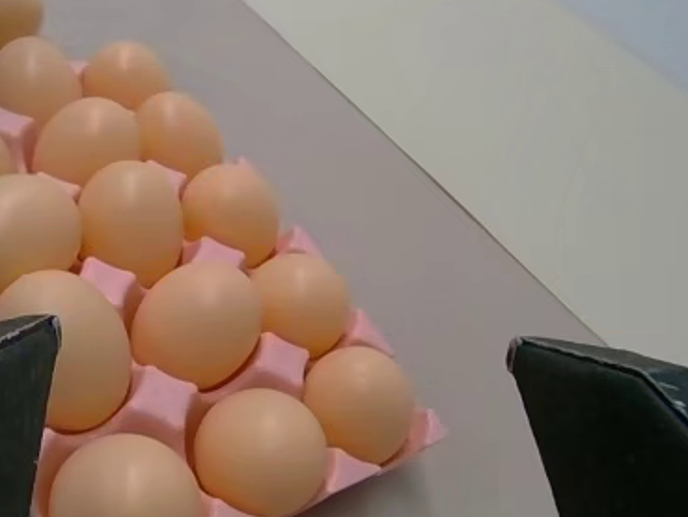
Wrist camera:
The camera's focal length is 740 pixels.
The spot at pixel (170, 402) and the spot at pixel (537, 366): which of them is farther from the lens? Format: JSON
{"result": "spot at pixel (170, 402)"}
Find an egg carton. Give the pixel, then the depth in centimetres. Format: JSON
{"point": [426, 432], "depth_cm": 27}
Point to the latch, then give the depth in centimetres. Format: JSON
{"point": null, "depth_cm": null}
Calculate the distance from the spot at pixel (245, 30) to the spot at pixel (534, 359). (Unit: centimetres) No need to be exact. Format: JSON
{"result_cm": 44}
